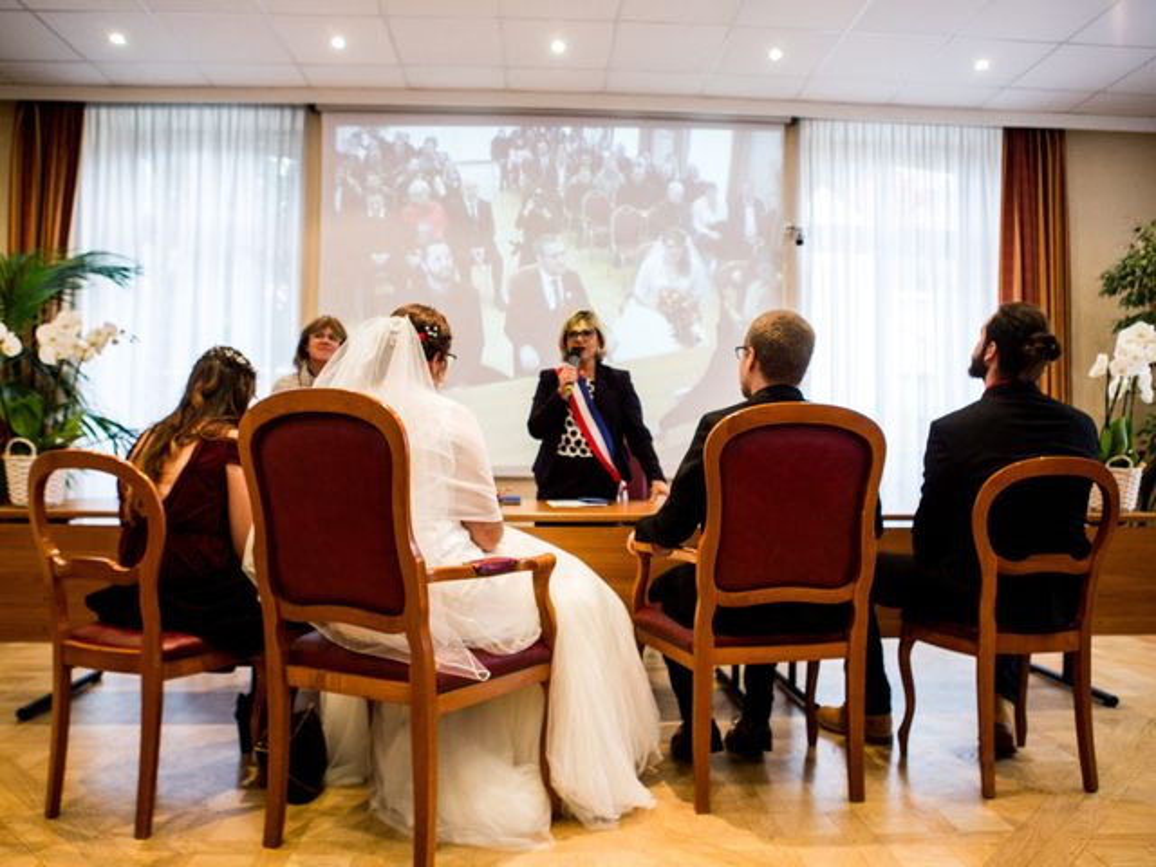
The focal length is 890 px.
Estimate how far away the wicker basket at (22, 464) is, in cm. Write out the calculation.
Edges: (24, 438), (24, 507)
True span ~ 26.3 cm
Apparent span = 507 - 438 = 69 px
Distance from the camera = focal length * true span / apparent span = 890 * 26.3 / 69 = 339.2 cm
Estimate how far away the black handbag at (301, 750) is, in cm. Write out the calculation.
Edges: (295, 711), (295, 805)
True span ~ 24.5 cm
Apparent span = 805 - 711 = 94 px
Distance from the camera = focal length * true span / apparent span = 890 * 24.5 / 94 = 232.0 cm
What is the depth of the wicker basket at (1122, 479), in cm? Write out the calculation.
Edges: (1122, 458), (1122, 512)
True span ~ 22.7 cm
Apparent span = 512 - 458 = 54 px
Distance from the camera = focal length * true span / apparent span = 890 * 22.7 / 54 = 374.1 cm
